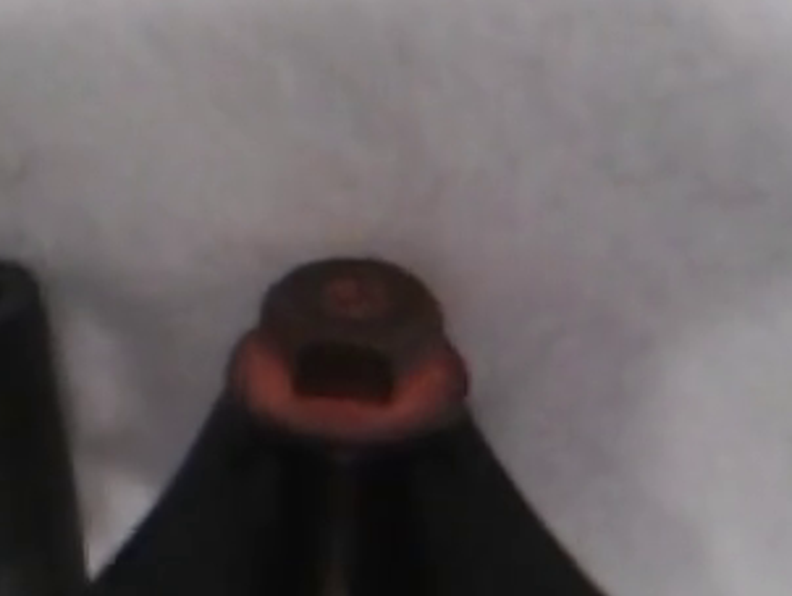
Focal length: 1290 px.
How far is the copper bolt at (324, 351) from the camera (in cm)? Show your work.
Real size ~ 1.8 cm
Edge pixels: (237, 351), (455, 351)
Apparent size = 455 - 237 = 218 px
Depth = focal length * real size / apparent size = 1290 * 1.8 / 218 = 10.7 cm
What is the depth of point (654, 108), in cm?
9.6
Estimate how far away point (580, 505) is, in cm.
10.8
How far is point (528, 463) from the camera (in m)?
0.109
